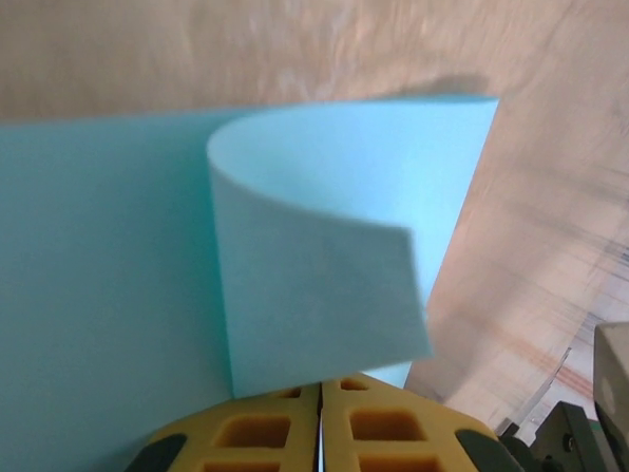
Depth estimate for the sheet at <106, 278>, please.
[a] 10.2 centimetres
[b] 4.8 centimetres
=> [b] 4.8 centimetres
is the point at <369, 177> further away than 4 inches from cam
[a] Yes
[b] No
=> [b] No
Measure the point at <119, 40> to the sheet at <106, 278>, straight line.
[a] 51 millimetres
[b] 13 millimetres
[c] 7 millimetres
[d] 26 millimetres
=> [d] 26 millimetres
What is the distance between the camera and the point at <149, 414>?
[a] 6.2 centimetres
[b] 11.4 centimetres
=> [a] 6.2 centimetres
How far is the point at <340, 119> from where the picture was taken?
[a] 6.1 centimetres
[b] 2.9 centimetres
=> [a] 6.1 centimetres
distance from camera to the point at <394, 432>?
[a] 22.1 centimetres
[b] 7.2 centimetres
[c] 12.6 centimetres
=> [b] 7.2 centimetres
